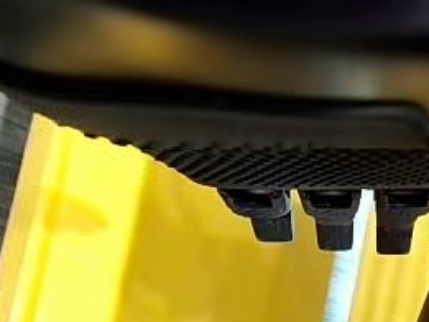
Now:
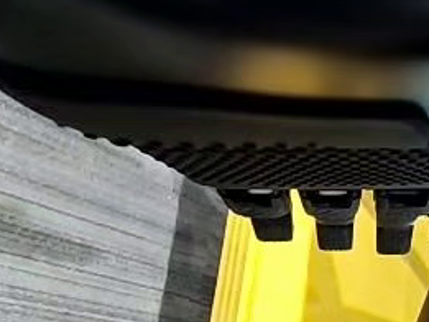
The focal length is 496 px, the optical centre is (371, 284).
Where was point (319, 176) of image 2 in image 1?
on the gripper
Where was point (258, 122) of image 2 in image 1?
on the gripper
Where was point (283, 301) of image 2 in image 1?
hidden
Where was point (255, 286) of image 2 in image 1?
hidden
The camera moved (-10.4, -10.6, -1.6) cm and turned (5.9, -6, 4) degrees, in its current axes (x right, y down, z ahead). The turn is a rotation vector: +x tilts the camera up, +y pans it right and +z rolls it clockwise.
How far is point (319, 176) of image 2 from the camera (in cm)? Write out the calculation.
Same point in image 1: it moves with the camera, so can't triangulate
Depth by eye ≈ 9.0 cm
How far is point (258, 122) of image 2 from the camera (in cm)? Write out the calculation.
Same point in image 1: it moves with the camera, so can't triangulate
Depth by eye ≈ 6.4 cm
